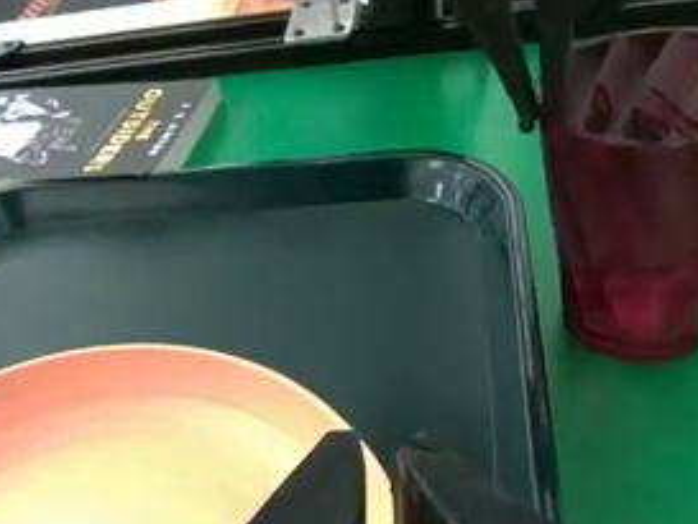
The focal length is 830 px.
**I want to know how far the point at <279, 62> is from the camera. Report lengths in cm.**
62.4 cm

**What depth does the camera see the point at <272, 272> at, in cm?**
43.0 cm

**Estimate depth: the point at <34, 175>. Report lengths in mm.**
519 mm

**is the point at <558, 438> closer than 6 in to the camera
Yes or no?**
no

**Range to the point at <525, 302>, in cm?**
36.0 cm

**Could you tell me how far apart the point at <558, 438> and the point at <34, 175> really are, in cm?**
36.4 cm

